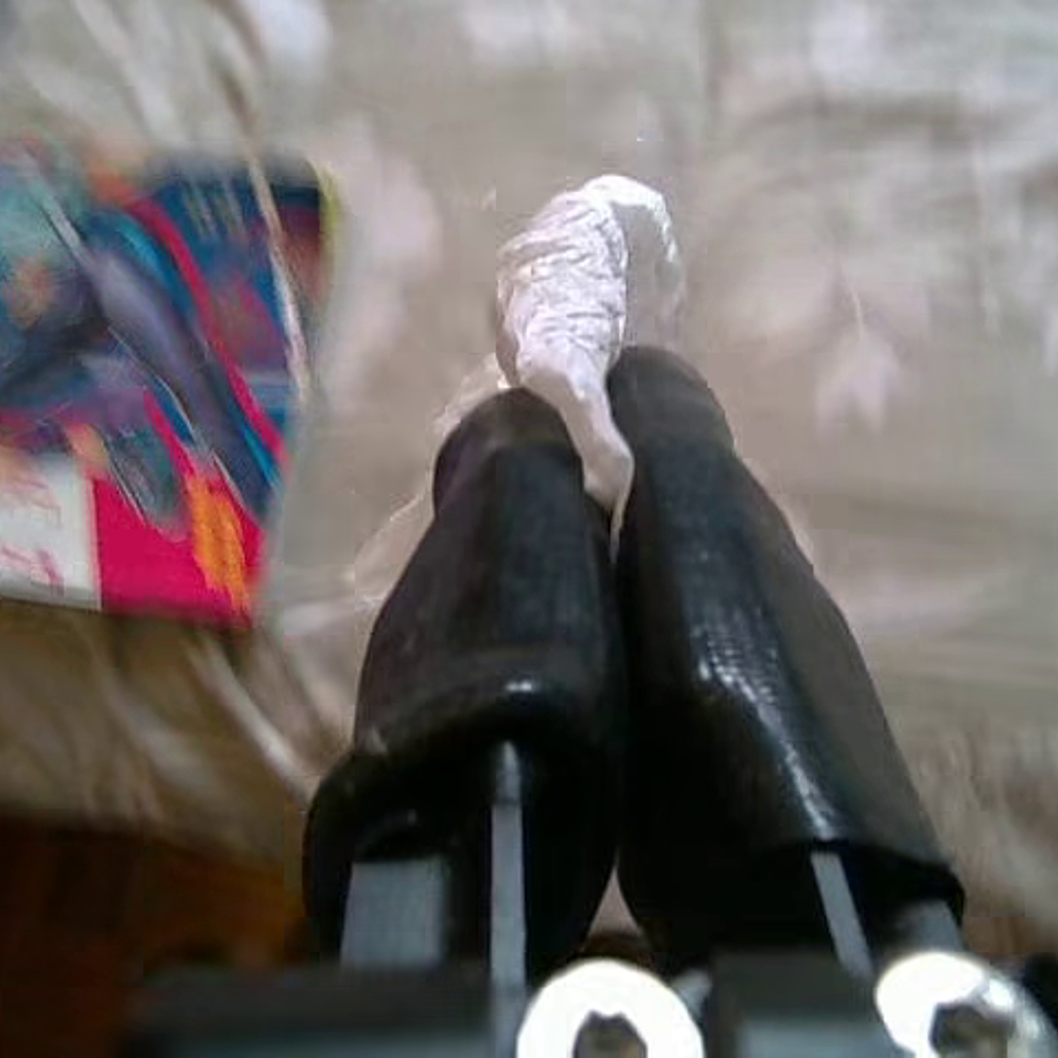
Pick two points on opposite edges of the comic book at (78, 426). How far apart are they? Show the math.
True size ≈ 15.3 cm
Edges: (65, 601), (99, 157)
Apparent size = √((99 − 65)² + (601 − 157)²) = 445 px
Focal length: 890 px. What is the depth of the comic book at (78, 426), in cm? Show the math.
Depth = focal length × true size ÷ apparent size = 890 × 15.3 ÷ 445 = 30.6 cm
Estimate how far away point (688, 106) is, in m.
0.32
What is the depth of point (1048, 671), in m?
0.27
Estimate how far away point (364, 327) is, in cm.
30.1
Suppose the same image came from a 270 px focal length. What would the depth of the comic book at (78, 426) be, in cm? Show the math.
Depth = focal length × true size ÷ apparent size = 270 × 15.3 ÷ 445 = 9.3 cm
